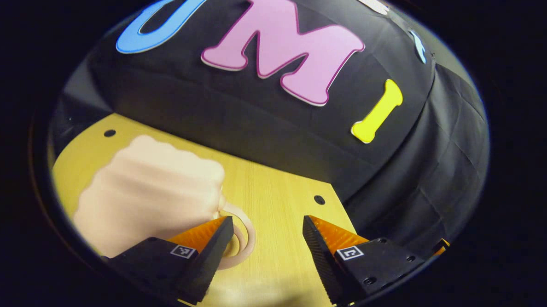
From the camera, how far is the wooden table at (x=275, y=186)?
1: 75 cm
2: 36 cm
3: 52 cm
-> 3
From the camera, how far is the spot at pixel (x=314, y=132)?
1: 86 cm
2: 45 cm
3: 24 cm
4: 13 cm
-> 2
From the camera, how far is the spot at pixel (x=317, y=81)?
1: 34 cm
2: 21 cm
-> 1
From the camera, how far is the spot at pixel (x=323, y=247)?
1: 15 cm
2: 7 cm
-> 2
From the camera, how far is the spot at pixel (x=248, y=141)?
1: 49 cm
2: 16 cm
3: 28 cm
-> 1
